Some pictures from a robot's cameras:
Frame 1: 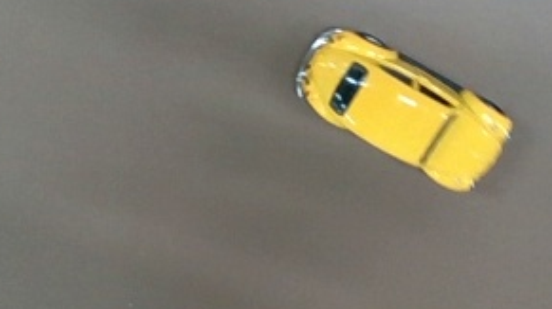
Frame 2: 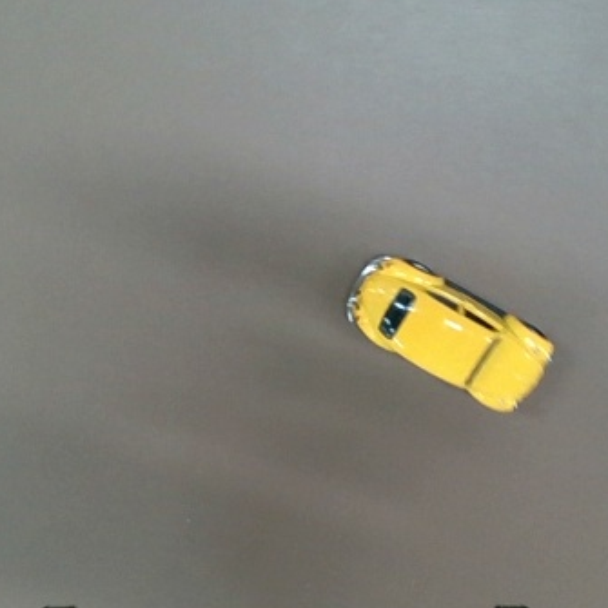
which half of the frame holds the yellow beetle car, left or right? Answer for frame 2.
Right
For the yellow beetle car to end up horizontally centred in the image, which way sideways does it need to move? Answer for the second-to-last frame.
Left
